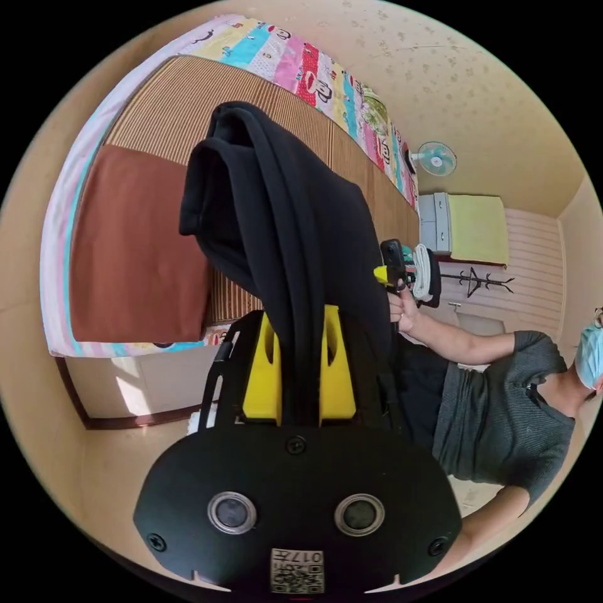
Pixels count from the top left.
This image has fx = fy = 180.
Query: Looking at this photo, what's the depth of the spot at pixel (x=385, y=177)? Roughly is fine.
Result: 0.9 m
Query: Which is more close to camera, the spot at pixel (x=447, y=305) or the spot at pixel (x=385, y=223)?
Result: The spot at pixel (x=385, y=223)
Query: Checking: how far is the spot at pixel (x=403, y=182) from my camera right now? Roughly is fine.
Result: 1.1 m
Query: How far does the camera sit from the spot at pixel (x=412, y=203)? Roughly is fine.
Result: 1.2 m
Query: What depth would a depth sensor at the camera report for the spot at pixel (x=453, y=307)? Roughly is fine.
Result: 2.3 m
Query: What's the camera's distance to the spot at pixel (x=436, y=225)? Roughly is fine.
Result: 1.9 m
